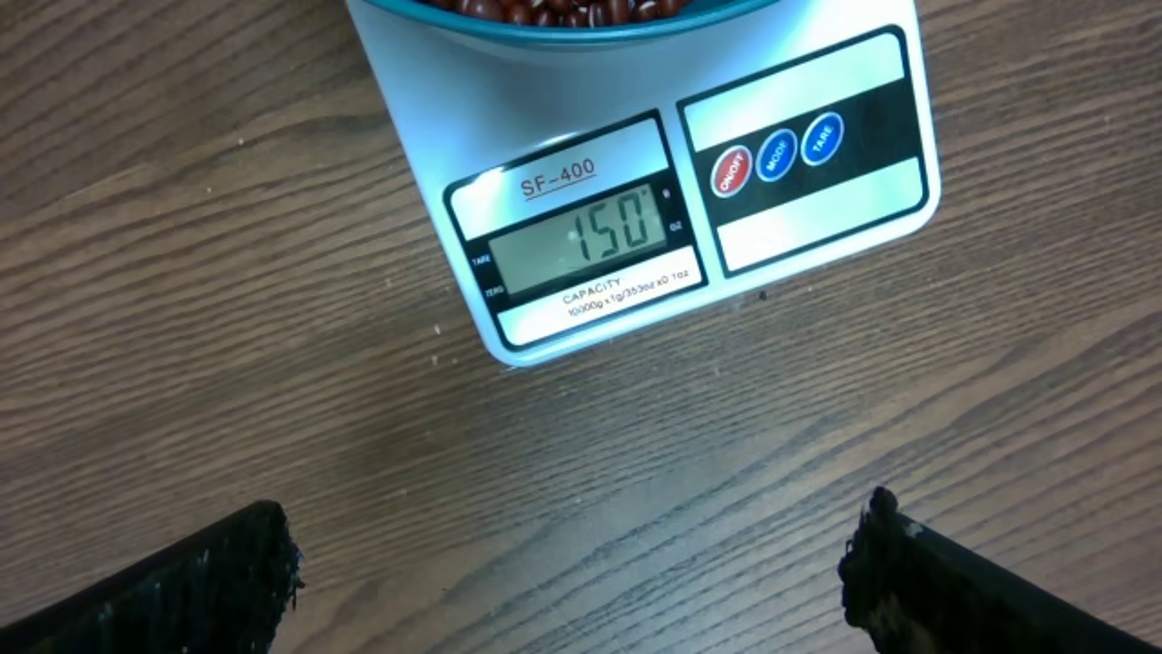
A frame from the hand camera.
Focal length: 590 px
the display @ (610, 227) real width: 18 mm
approx. length of the display @ (610, 227): 51 mm
